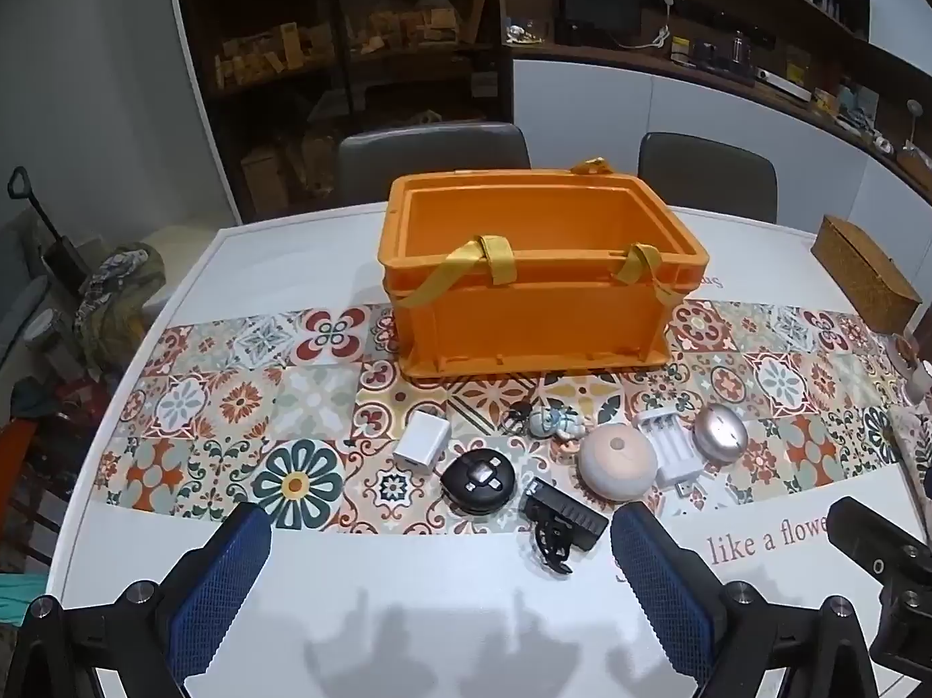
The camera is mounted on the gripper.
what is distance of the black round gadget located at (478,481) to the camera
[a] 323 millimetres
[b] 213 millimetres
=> [a] 323 millimetres
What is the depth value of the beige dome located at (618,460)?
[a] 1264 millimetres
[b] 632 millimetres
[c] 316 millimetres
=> [c] 316 millimetres
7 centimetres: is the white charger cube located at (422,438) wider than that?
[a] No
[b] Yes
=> [a] No
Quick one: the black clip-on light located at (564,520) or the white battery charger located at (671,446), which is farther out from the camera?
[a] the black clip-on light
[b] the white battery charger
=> [b] the white battery charger
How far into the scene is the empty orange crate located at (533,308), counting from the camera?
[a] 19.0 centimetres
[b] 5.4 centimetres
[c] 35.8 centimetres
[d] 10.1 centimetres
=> [c] 35.8 centimetres
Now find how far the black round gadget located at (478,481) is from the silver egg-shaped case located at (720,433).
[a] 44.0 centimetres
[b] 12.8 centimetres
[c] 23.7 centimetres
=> [c] 23.7 centimetres
